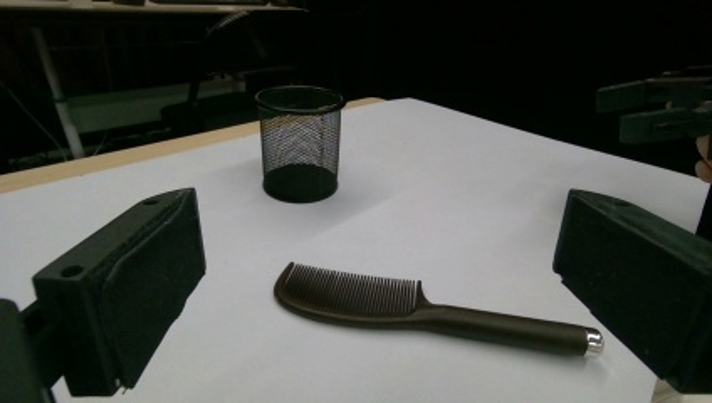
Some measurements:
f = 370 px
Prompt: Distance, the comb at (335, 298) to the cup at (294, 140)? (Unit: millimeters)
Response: 156 millimeters

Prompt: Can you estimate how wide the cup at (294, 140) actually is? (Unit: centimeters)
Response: 7.4 centimeters

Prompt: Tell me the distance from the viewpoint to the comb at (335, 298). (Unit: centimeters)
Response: 26.1 centimeters

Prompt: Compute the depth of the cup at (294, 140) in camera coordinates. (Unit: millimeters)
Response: 342 millimeters

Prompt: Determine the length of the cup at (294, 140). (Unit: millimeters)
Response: 128 millimeters

